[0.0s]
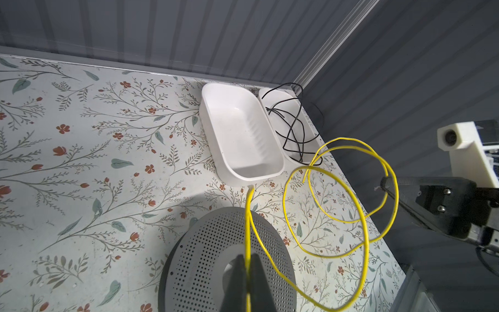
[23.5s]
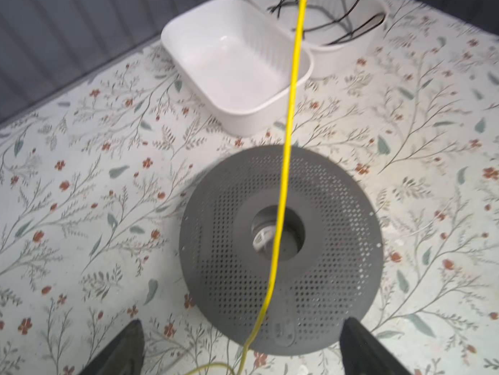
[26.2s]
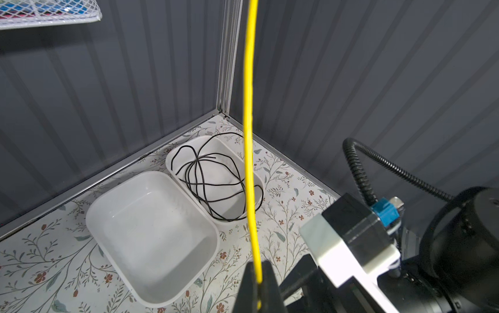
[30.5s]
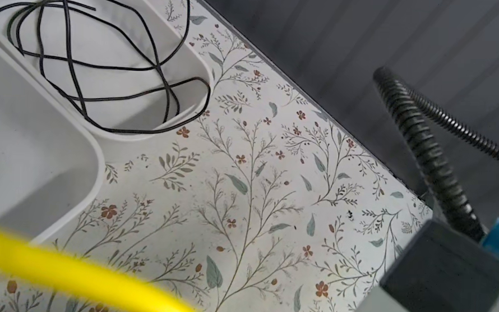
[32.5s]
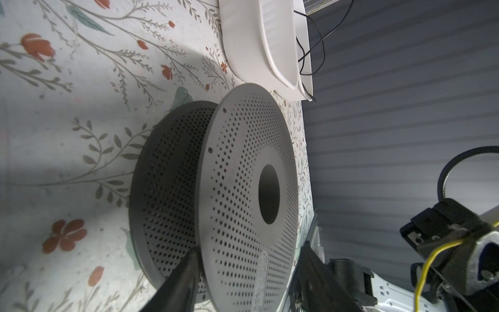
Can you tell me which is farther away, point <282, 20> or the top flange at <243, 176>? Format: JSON {"estimate": "point <282, 20>"}
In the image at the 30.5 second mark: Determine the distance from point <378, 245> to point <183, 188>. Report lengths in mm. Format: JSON {"estimate_mm": 284}
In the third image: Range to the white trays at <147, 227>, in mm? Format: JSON {"estimate_mm": 437}
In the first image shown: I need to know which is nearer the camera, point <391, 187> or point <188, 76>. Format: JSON {"estimate": "point <391, 187>"}
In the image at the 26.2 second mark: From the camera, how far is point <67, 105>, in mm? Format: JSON {"estimate_mm": 393}
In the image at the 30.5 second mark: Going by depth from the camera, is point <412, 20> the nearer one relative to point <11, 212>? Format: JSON {"estimate": false}
